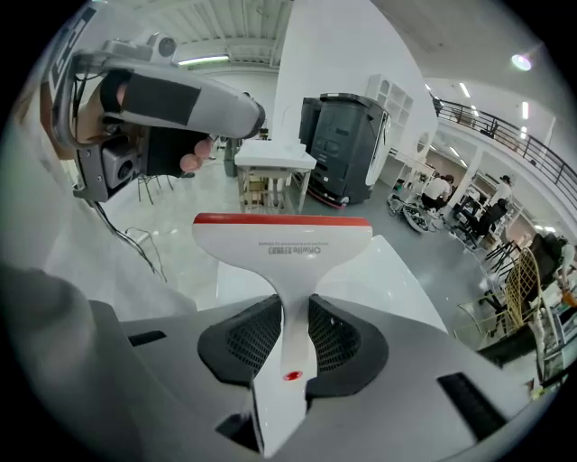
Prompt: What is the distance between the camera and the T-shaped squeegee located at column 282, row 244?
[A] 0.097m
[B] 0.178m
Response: [A]

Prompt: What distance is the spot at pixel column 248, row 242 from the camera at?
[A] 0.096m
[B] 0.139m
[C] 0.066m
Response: [A]

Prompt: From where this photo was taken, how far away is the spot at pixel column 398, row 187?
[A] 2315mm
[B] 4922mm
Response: [A]

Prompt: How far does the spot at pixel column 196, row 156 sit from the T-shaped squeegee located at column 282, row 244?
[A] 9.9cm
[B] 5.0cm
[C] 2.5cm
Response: [A]

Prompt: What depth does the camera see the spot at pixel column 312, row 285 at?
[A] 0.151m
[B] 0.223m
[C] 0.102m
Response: [C]

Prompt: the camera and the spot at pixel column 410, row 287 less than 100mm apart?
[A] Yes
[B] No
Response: [B]

